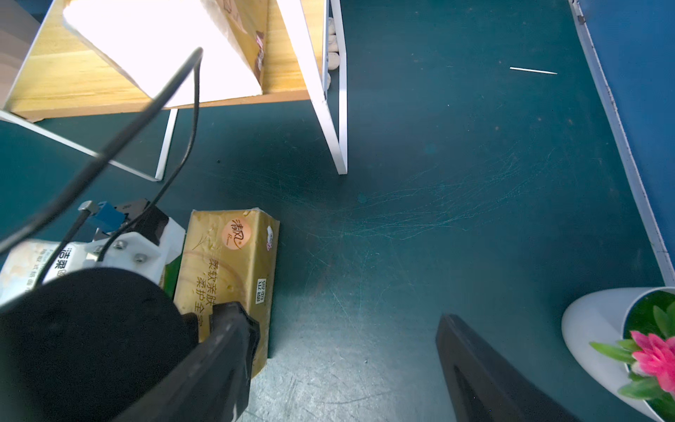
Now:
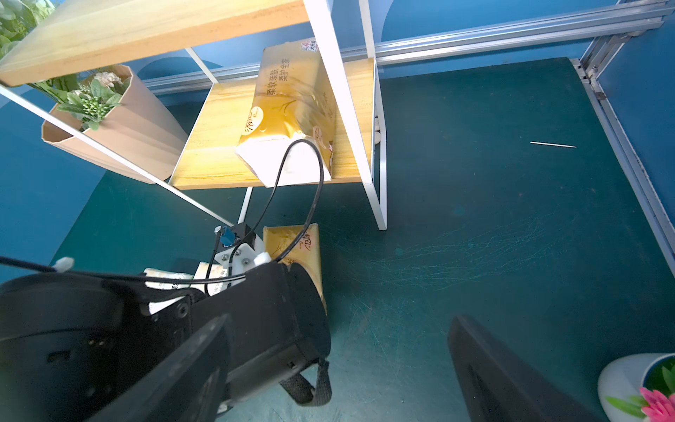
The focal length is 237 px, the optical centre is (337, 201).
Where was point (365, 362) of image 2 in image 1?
[324, 325]
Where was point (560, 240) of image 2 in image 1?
[535, 177]
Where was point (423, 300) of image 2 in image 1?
[389, 252]
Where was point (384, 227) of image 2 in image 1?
[344, 171]
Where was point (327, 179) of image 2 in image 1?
[256, 93]
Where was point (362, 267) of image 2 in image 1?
[319, 219]
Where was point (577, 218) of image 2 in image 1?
[552, 152]
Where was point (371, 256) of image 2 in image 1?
[329, 206]
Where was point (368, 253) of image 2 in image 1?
[326, 202]
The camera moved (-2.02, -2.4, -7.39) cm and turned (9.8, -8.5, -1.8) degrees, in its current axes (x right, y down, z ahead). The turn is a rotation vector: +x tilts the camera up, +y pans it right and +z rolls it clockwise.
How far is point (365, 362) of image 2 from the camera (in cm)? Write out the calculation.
In image 1: (324, 325)
Lens distortion: small, but non-square pixels can throw off triangulation
Depth ≈ 33.2 cm
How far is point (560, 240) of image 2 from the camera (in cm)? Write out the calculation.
In image 1: (535, 177)
Lens distortion: small
With the camera's turn undone = (535, 177) rotated by (-9.8, 8.5, 1.8) degrees = (604, 225)
Shift in x = 604 - 560 = 44 px
Pixels from centre = 604 - 337 = 267 px
Depth = (focal length * move right - pixels from centre * move ahead) / shift = (237 * (-2.02) - 267 * (-7.39)) / 44 = (-478.74 - (-1973.13)) / 44 = 1494.39 / 44 = 34.0 cm
